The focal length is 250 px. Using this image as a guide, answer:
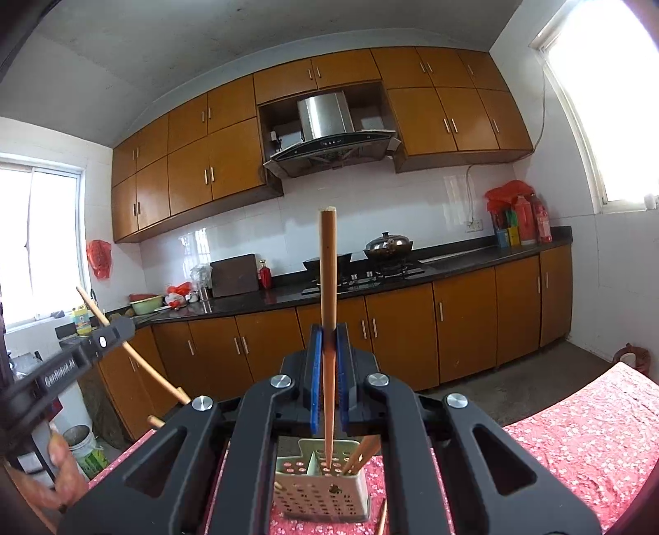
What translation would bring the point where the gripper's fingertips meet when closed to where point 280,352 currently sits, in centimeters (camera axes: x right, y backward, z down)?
(-27.8, -126.1, 45.3)

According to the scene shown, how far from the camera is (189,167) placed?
61.50 inches

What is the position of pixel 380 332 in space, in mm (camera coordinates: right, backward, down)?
(280, -1331, 352)

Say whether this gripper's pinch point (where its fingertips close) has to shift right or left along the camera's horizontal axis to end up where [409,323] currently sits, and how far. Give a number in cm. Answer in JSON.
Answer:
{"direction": "right", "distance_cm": 43.6}

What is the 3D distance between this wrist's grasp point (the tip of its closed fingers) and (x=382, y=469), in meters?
0.366

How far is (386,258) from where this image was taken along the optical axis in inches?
59.33

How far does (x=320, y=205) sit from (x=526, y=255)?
1476mm

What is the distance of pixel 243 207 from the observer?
6.337 feet

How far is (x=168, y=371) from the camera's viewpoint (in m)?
1.508

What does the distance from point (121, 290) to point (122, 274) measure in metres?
0.156

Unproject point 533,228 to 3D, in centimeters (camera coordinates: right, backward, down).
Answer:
(143.3, -133.9, -27.3)

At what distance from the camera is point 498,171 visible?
1698 mm

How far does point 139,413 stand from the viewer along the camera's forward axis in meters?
1.111

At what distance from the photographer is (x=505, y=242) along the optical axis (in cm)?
155.2

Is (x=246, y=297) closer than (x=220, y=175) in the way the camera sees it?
No

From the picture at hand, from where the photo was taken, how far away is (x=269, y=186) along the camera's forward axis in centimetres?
159.6

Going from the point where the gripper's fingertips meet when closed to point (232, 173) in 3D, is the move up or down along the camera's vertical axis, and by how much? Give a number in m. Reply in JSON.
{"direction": "up", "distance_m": 0.662}

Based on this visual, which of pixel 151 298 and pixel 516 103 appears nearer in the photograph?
pixel 516 103

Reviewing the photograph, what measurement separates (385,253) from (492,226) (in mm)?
1054

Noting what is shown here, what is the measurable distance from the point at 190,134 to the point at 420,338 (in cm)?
211.3

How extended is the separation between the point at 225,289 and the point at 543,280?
7.524 feet

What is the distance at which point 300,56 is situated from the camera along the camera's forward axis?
1484 mm

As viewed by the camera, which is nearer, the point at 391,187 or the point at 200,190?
the point at 200,190

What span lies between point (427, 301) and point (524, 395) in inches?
33.02

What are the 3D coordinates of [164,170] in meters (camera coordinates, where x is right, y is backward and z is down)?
(-1.292, -1.587, -0.761)
